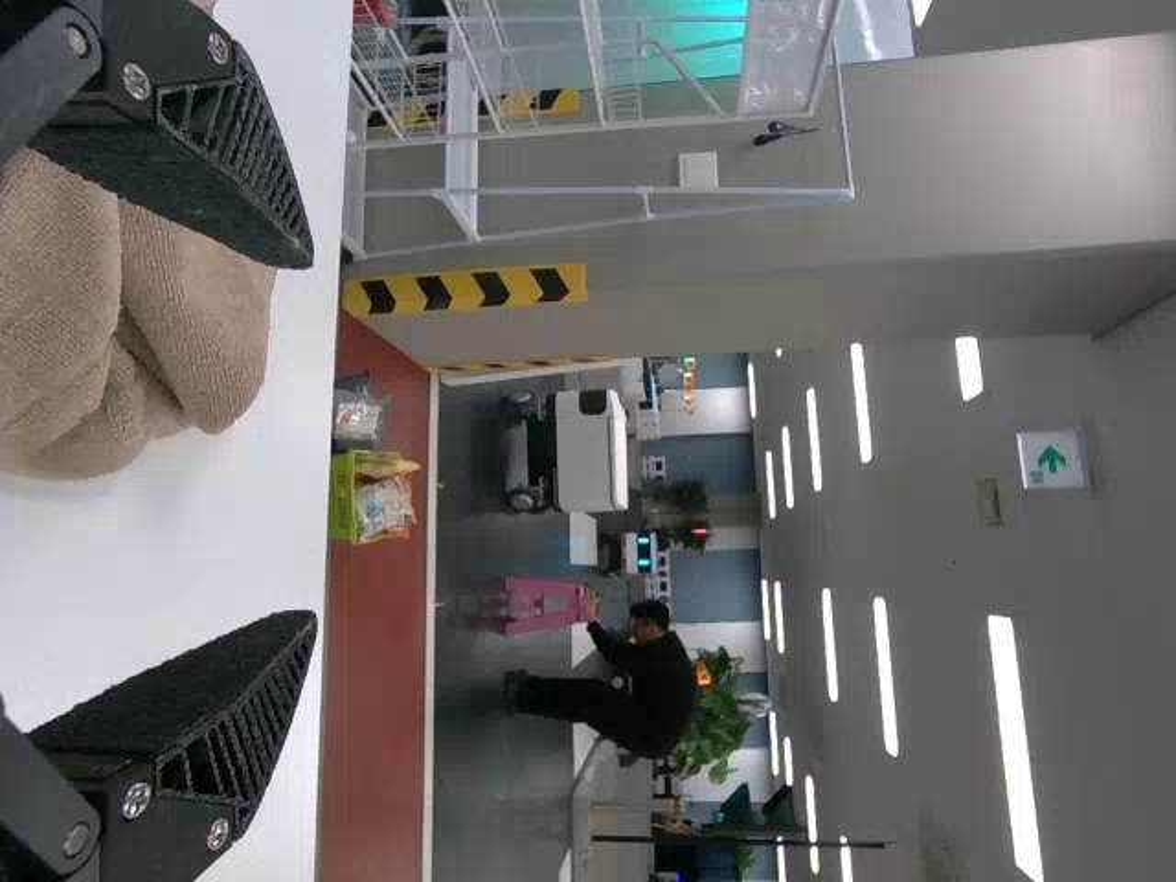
Rotating the image by a half turn, which half holds the cloth at column 133, row 320, right or left?
A: left
B: right
B
Turning the photo upside down by flipping it top to bottom, on which side would the cloth at column 133, row 320 appear, right or left?
A: left
B: right
A
